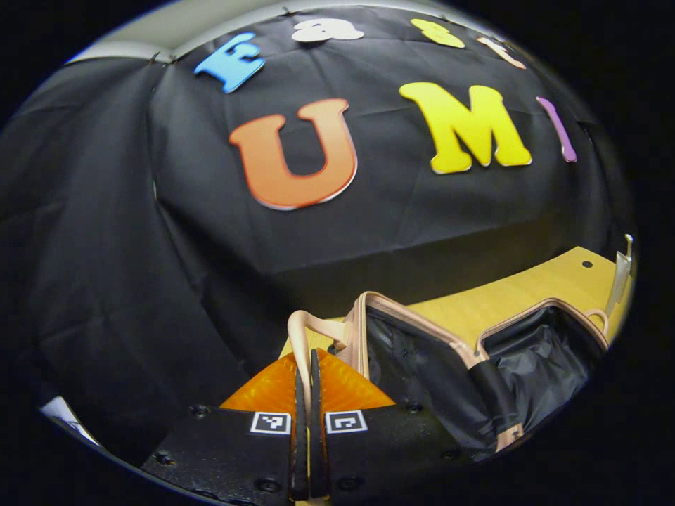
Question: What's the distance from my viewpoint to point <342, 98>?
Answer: 16.3 inches.

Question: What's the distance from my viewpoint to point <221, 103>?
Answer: 16.7 inches.

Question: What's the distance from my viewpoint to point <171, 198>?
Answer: 17.6 inches.

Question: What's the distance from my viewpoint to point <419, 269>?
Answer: 20.4 inches.

